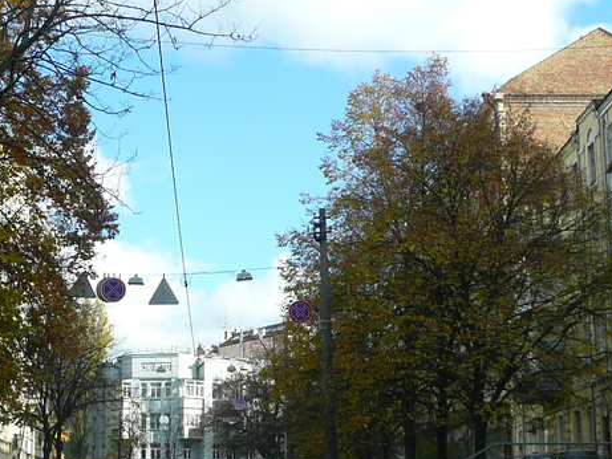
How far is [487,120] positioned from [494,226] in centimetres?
342

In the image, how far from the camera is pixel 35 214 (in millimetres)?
30122

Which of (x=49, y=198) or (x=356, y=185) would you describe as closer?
(x=49, y=198)

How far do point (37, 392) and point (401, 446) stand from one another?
1081 inches

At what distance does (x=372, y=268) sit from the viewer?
126ft

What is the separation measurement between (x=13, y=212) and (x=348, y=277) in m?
12.4

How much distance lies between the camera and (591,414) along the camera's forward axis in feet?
175

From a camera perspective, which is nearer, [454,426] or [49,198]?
[49,198]

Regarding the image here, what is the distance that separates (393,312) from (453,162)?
4.69 metres

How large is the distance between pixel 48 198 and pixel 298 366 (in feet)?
47.2

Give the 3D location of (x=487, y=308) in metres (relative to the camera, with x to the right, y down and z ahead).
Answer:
(4.93, 2.17, 37.60)

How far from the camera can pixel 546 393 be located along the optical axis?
44.4 metres

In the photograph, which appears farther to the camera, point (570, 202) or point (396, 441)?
point (396, 441)

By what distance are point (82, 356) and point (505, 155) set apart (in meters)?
26.5

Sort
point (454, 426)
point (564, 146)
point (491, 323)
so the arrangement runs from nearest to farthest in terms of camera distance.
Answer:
point (491, 323)
point (454, 426)
point (564, 146)

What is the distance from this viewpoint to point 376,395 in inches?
1551

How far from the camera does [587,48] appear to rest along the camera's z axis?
66065 millimetres

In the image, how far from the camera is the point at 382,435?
5417 centimetres

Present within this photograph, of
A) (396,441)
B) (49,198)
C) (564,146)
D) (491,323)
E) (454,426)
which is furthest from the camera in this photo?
(396,441)

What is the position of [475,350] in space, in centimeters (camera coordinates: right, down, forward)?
(461, 333, 3758)

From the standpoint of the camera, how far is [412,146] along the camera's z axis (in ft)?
130

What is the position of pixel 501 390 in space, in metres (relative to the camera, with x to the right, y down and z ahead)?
(5.43, 4.53, 38.54)

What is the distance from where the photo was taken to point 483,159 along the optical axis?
1544 inches
